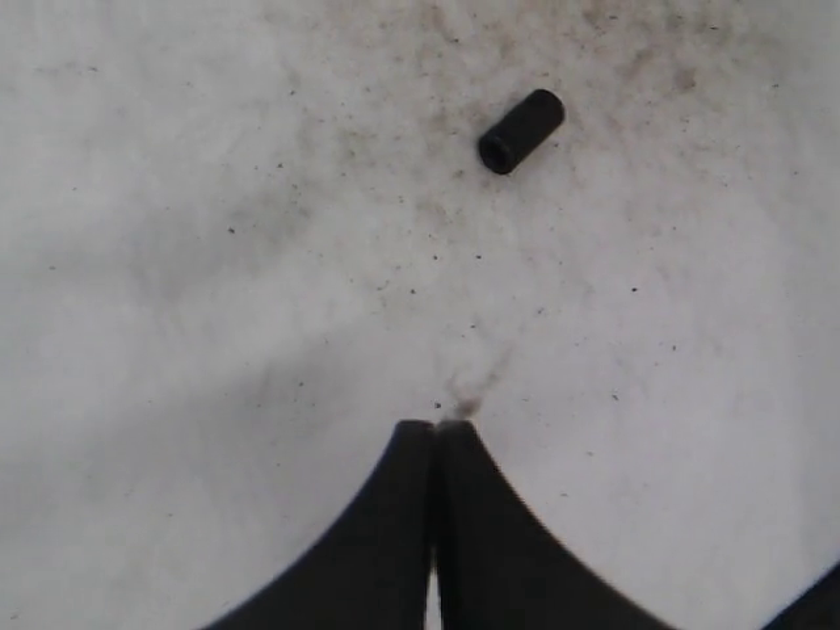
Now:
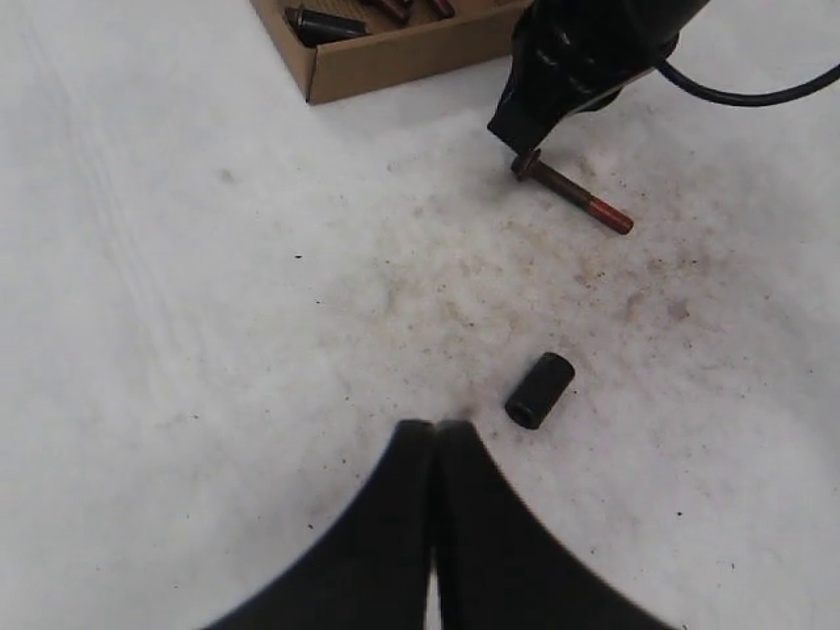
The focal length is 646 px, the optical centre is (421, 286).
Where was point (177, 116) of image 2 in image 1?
out of view
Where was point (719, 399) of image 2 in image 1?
[702, 184]
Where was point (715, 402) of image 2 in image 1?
[697, 186]
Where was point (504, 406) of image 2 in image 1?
[477, 144]
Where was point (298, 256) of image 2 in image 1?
out of view
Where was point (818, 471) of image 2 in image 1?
[775, 274]
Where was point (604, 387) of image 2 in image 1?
[588, 147]
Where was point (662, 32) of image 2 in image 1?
moved
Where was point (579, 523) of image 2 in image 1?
[533, 281]
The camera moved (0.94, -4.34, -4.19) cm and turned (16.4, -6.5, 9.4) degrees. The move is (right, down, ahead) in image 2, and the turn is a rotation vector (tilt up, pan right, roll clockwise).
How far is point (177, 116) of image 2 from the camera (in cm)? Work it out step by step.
In image 1: out of view, so can't triangulate
Estimated depth ~ 32.6 cm
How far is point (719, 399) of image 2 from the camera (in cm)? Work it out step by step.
In image 1: (702, 184)
Lens distortion: small
Corrected for the turn = (702, 184) rotated by (-16.4, 6.5, -9.4) degrees = (783, 316)
Parallax in y = 316 - 399 = -83 px
Pixels from centre = 316 - 286 = 30 px
Depth = (focal length * move down - pixels from centre * move ahead) / parallax = (646 * (-4.34) - 30 * (-4.19)) / (-83) = (-2803.64 - (-125.7)) / (-83) = -2677.94 / (-83) = 32.3 cm
